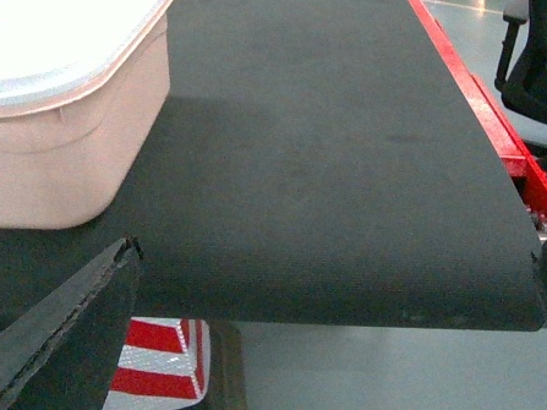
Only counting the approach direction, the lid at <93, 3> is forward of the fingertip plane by 40 cm.
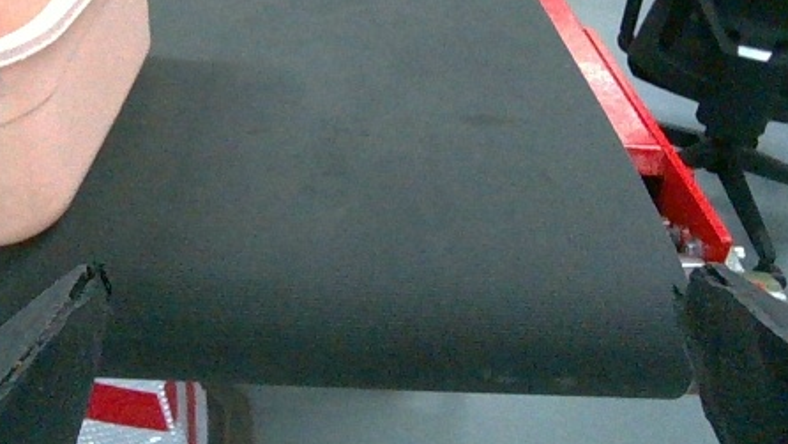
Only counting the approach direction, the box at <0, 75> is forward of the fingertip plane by 24 cm.
